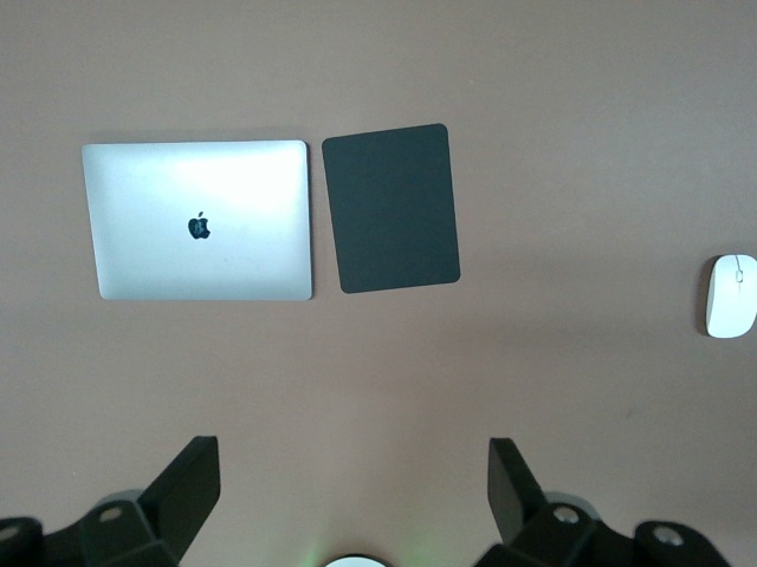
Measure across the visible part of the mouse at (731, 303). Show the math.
Physical span ~ 11.0 cm
Endpoints: (731, 255), (731, 337)
Apparent span = 337 - 255 = 82 px
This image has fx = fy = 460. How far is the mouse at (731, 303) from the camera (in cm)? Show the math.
Depth = focal length * physical span / apparent span = 460 * 11.0 / 82 = 61.7 cm
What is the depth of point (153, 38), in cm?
58.4
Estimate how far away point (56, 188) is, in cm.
62.6
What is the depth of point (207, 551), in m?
0.726
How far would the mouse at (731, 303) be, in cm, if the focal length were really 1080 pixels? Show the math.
Depth = focal length * physical span / apparent span = 1080 * 11.0 / 82 = 144.9 cm
